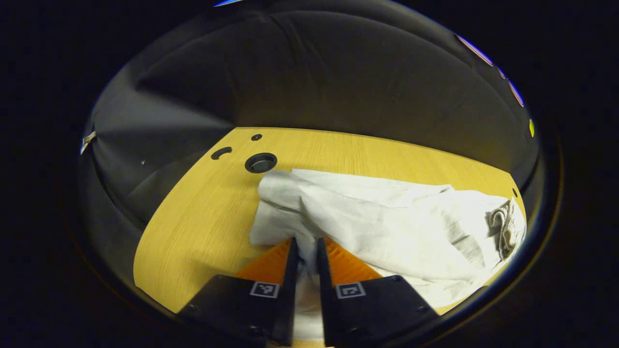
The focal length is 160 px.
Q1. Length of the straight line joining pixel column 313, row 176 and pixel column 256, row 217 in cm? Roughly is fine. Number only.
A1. 9

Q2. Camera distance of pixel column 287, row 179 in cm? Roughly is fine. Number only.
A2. 17

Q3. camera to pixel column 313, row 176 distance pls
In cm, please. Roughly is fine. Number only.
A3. 20

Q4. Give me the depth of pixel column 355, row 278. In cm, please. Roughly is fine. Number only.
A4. 7

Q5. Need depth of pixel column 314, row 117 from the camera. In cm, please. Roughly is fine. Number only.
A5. 28

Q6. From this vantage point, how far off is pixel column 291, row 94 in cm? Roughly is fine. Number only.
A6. 23

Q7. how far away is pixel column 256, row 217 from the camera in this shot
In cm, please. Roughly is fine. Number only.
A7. 15

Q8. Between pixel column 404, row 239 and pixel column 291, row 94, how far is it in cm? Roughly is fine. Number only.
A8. 29

